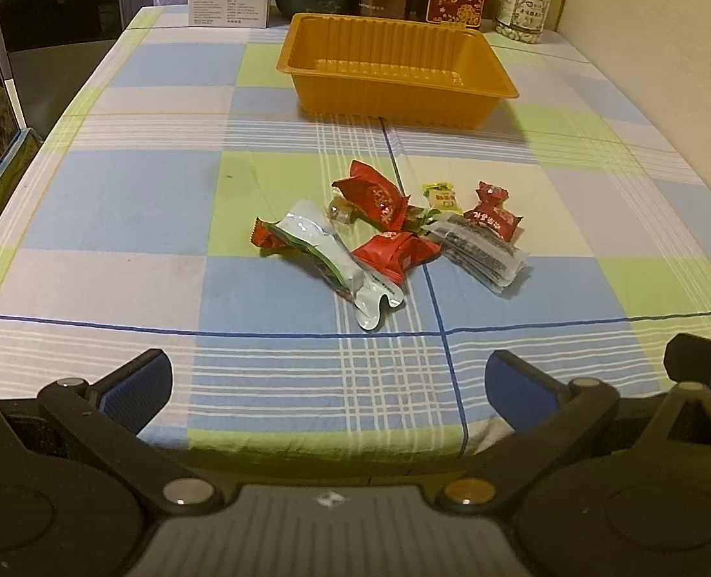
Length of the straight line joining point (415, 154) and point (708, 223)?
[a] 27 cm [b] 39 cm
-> [b]
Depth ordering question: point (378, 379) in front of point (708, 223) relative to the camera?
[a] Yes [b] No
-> [a]
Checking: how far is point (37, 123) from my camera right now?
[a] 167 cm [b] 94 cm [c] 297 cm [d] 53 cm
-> [b]
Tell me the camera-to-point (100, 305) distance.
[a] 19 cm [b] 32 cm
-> [b]
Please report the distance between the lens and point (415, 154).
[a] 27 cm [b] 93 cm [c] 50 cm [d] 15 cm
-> [c]
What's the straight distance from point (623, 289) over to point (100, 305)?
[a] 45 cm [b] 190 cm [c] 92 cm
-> [a]
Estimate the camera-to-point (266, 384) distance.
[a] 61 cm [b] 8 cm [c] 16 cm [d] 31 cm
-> [d]
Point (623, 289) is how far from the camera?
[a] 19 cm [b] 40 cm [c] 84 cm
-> [b]
